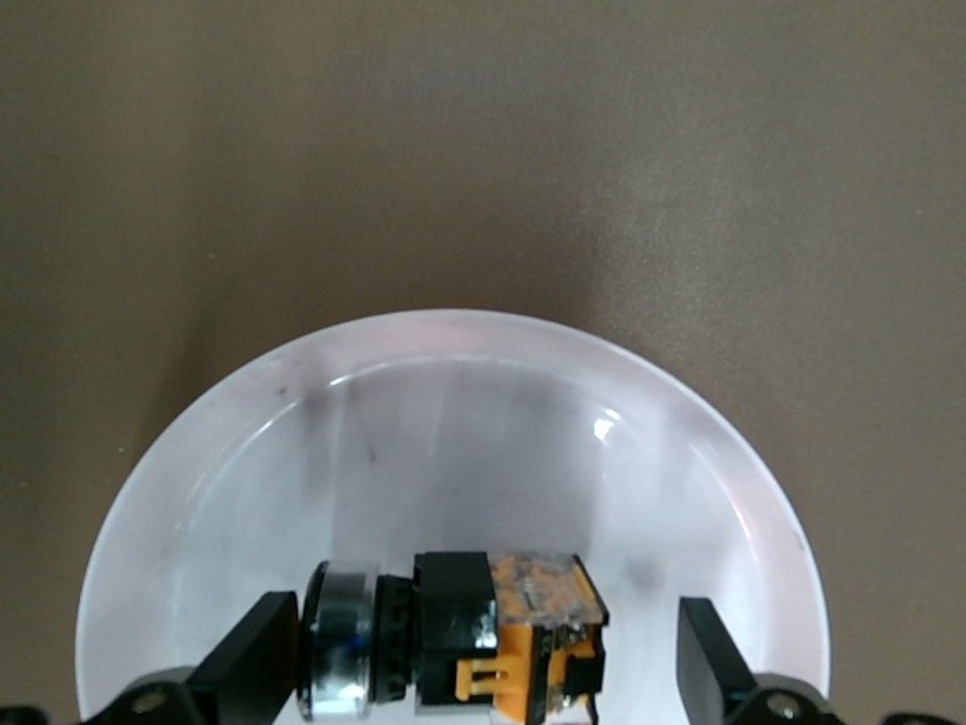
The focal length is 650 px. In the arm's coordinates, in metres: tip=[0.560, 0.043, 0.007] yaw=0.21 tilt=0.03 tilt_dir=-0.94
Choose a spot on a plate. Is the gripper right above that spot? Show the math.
Plate: pixel (390, 437)
Spot straight below the gripper: (494, 612)
Error right in the picture ≈ -0.026 m
Error up in the picture ≈ 0.044 m
Picture right, in the arm's axes = (cos(yaw), sin(yaw)) = (cos(0.21), sin(0.21)) = (0.978, 0.208)
Picture up, in the arm's axes = (-sin(yaw), cos(yaw)) = (-0.208, 0.978)
Move = error right × picture right + error up × picture up = -0.026 × (0.978, 0.208) + 0.044 × (-0.208, 0.978) = (-0.035, 0.038) m
Goal = tip + move = (0.560, 0.043) + (-0.035, 0.038) = (0.525, 0.081) m
Length of the move = √((-0.035)² + 0.038²) = 0.052 m
Lined up (within 0.02 m)? 0.052 ≥ 0.02, so no
